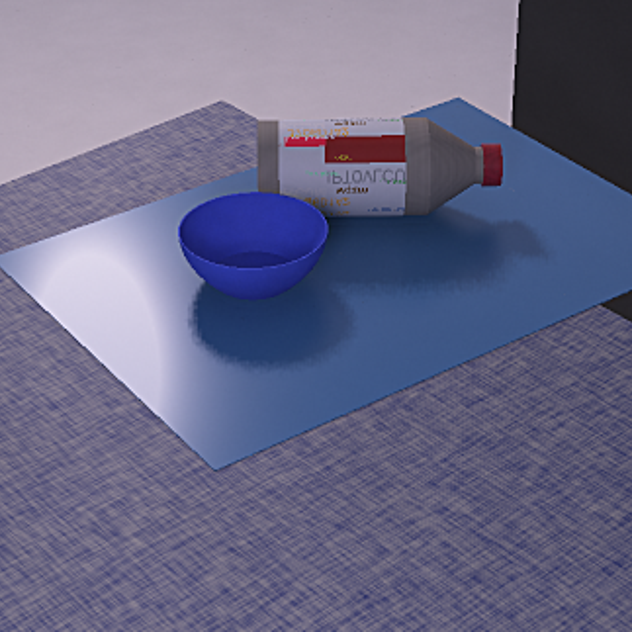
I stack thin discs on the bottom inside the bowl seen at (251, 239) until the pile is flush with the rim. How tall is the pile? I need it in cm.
4
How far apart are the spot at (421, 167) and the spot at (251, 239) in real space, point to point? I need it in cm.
13
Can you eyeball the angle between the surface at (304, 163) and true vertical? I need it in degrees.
35
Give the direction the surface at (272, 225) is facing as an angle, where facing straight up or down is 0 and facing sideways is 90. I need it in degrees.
57
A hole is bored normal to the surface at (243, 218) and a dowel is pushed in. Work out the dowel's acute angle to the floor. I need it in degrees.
28
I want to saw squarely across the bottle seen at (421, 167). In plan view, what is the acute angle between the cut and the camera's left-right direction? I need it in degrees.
89
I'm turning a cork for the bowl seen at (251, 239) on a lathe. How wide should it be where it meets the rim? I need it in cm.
10
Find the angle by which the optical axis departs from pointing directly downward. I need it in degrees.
56
